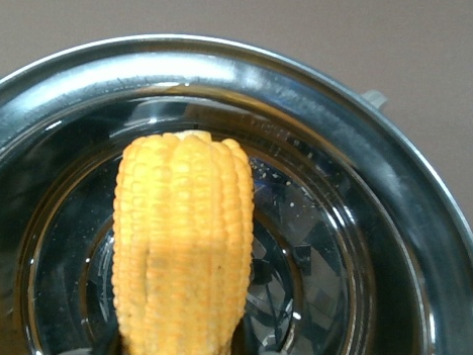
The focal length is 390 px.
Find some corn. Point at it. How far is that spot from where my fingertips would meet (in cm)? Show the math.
Where the fingertips would meet: at (183, 335), depth ≈ 16.4 cm
Corn: at (184, 185), depth ≈ 12.3 cm
Forward = object depth − fingertip depth = 12.3 − 16.4 = -4.1 cm
Right of the fingertips ≈ 0.3 cm
Down from the fingertips ≈ -6.2 cm
Total distance = √(forward² + right² + down²) = √((-4.1)² + 0.3² + (-6.2)²) = 7.4 cm
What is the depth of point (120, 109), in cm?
16.4
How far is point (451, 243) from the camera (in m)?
0.13
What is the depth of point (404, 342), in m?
0.16
